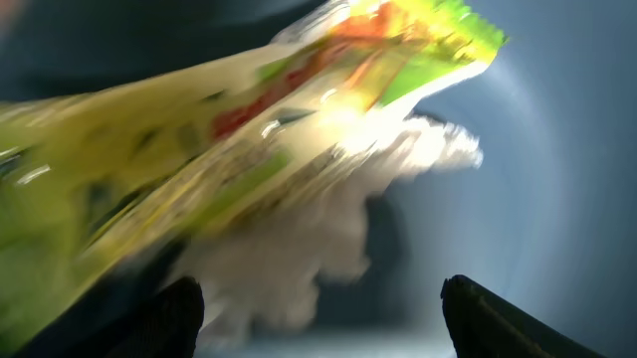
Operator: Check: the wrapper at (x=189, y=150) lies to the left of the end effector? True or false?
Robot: true
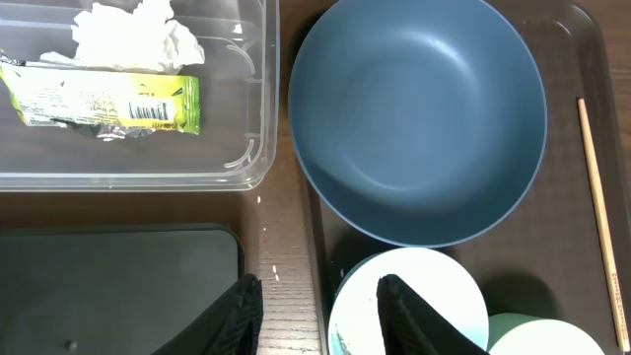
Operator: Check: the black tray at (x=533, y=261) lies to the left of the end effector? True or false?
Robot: false
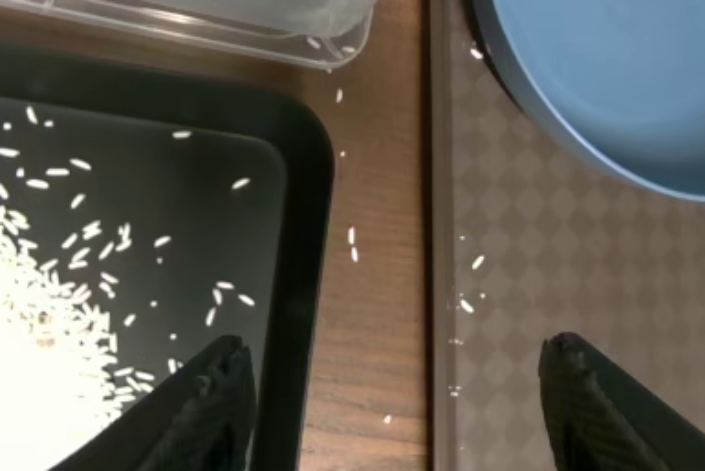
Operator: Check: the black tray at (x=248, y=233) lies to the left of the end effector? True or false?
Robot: true
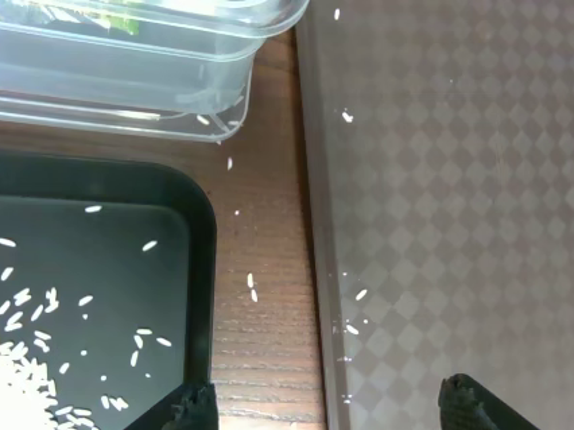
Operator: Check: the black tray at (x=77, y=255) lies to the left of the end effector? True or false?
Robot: true
